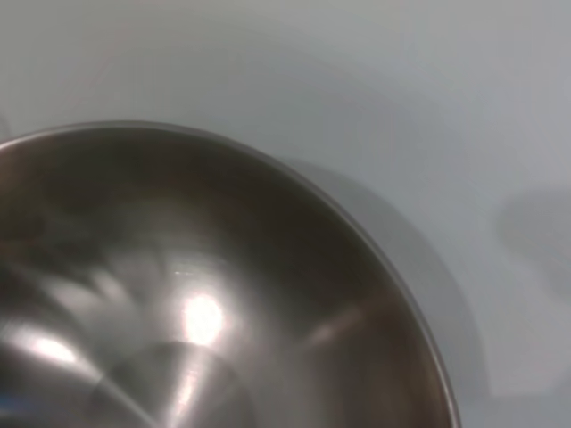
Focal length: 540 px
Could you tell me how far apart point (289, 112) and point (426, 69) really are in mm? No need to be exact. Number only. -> 72
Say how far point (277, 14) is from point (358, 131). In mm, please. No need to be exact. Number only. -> 77
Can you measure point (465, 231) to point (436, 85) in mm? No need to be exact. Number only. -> 75
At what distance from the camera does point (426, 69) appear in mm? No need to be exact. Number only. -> 275
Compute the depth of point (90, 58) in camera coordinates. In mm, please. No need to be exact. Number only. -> 293
